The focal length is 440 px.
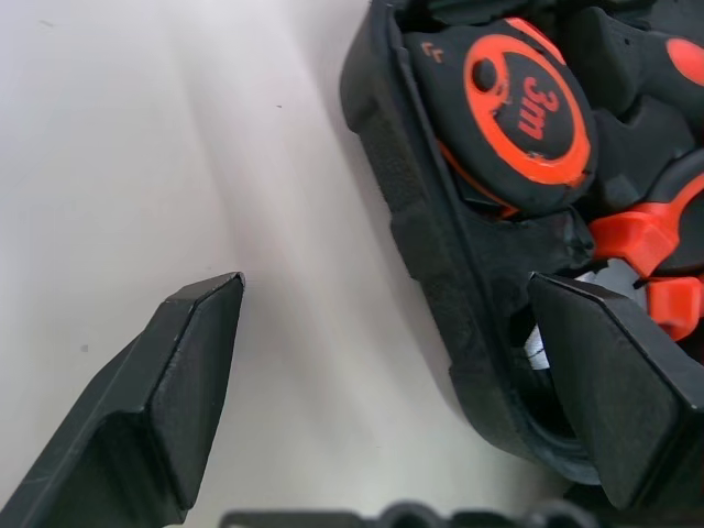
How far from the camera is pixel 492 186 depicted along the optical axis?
0.338 ft

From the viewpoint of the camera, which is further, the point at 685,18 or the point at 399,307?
the point at 685,18

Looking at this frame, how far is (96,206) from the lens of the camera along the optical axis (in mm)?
93

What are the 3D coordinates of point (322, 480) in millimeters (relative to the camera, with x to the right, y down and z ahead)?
(-7, 49, 101)

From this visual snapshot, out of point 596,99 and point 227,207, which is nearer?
point 227,207

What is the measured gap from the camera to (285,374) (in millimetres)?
101

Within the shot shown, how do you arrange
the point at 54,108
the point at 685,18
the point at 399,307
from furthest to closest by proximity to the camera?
1. the point at 685,18
2. the point at 399,307
3. the point at 54,108

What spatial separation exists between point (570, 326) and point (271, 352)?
64 millimetres

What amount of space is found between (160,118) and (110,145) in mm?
13

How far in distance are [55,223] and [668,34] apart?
0.197 metres

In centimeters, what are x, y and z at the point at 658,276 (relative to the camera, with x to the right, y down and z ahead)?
(9.4, 0.3, 13.2)

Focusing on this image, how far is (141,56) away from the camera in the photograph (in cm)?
10.5

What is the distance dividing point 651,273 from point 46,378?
0.158 meters

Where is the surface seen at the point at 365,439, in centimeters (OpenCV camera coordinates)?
(0.3, 4.3, 10.8)

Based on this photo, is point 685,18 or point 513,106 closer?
point 513,106

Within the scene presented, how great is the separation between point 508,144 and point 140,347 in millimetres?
91

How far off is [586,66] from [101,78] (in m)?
0.141

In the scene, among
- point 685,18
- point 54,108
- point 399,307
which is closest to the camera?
point 54,108

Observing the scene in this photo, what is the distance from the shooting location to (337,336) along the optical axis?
10.9 cm

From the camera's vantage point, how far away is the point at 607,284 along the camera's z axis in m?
0.126

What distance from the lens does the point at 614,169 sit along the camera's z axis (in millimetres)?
130

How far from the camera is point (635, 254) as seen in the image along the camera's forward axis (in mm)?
125

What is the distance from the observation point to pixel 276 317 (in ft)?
0.341
